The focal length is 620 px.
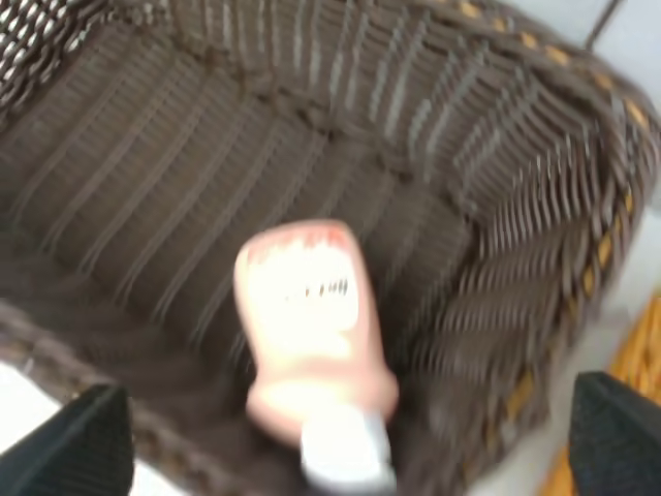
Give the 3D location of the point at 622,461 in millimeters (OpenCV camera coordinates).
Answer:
(47, 33, 100)

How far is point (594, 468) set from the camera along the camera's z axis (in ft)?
0.359

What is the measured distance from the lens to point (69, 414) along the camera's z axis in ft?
0.337

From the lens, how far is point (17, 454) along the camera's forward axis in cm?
9.1

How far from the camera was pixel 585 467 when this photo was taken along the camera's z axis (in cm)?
11.3

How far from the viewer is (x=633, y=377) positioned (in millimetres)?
282

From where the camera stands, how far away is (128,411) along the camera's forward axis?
4.64 inches

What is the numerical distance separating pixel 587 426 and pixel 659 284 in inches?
9.51

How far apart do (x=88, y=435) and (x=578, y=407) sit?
0.086 m

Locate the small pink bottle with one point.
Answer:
(310, 320)

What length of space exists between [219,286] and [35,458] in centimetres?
26.5

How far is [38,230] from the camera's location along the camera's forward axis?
0.363 meters

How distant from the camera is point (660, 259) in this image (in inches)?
12.74

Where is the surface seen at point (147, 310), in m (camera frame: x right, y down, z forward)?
(-0.101, 0.033, 0.349)
